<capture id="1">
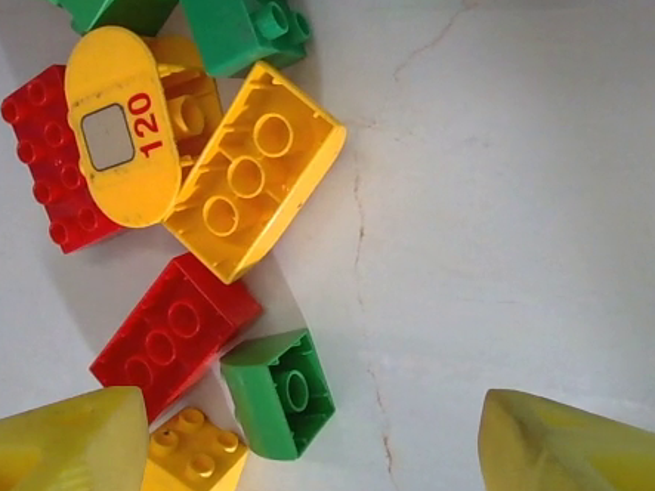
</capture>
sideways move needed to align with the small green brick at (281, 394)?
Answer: 0.010m to the left
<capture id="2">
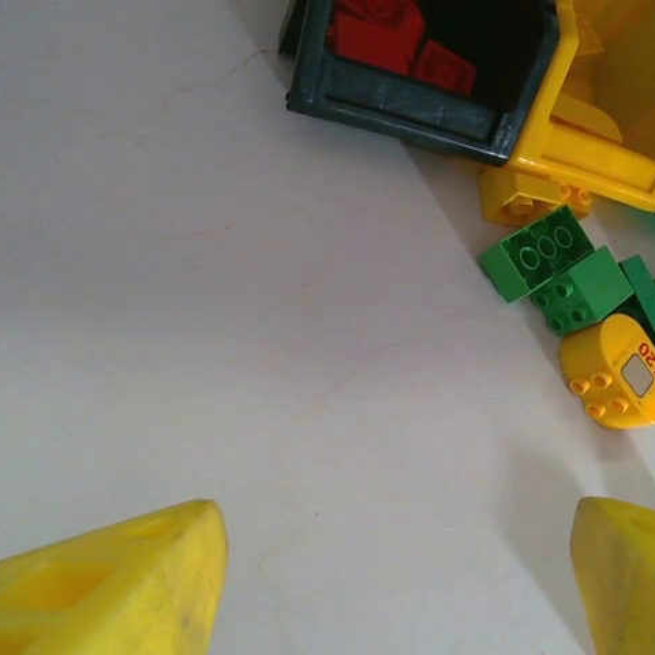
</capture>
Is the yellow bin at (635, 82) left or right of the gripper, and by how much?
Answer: 0.160m to the right
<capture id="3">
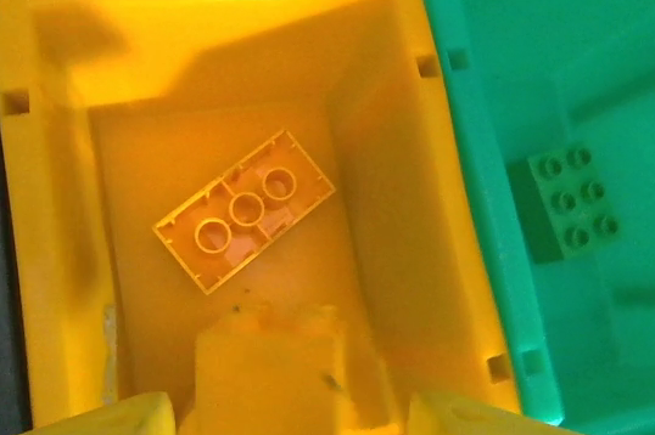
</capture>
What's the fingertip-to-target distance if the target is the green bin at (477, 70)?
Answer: 0.112m
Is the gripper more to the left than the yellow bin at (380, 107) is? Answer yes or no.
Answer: yes
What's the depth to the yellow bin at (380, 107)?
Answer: 0.160m
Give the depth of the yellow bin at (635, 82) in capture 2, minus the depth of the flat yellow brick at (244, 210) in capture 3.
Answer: 0.174m
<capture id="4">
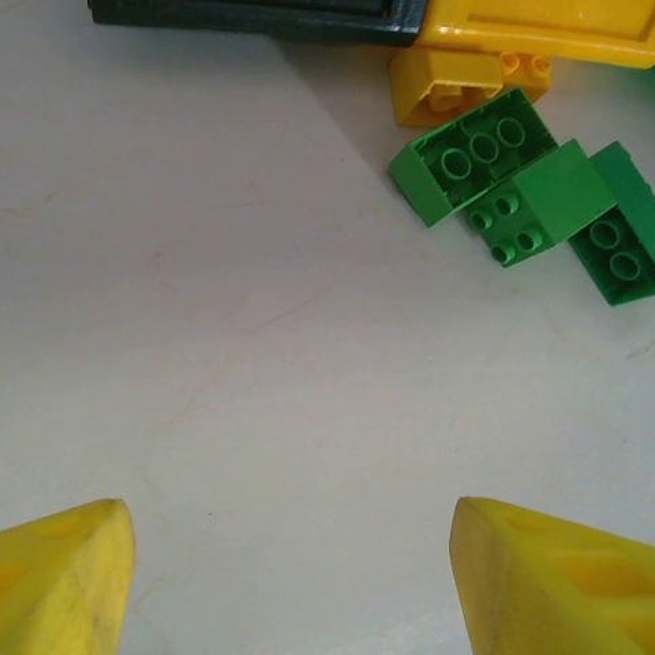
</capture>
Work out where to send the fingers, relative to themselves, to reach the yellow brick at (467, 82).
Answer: 0.068m to the right; 0.068m up; 0.158m forward
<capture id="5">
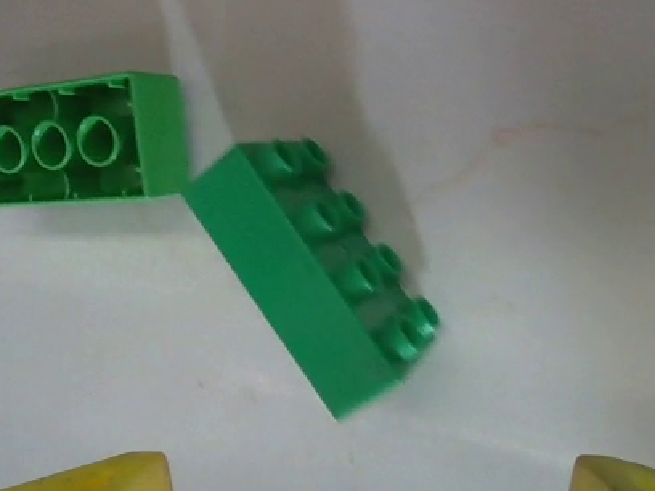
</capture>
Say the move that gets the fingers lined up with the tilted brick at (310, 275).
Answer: 0.013m to the left; 0.008m up
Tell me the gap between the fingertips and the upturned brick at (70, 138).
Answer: 0.123m
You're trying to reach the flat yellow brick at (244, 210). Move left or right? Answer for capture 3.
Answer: left
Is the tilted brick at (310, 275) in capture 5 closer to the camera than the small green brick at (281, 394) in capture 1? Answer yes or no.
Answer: yes
